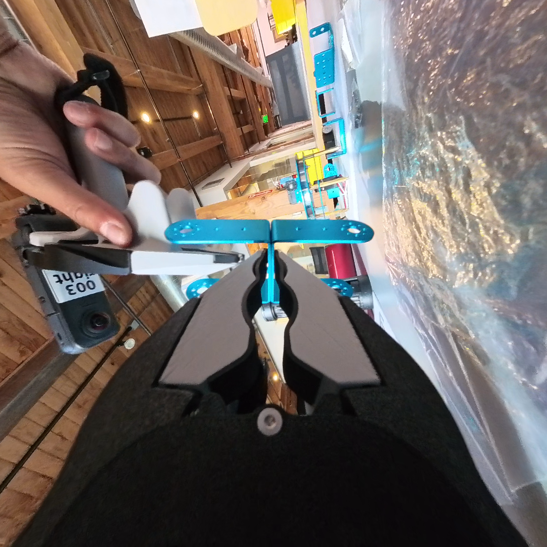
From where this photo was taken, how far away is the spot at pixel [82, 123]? Its depth is about 15.1cm.
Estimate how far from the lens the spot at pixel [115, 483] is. Around 4.3cm.
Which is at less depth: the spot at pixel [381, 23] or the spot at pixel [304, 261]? The spot at pixel [381, 23], I think.
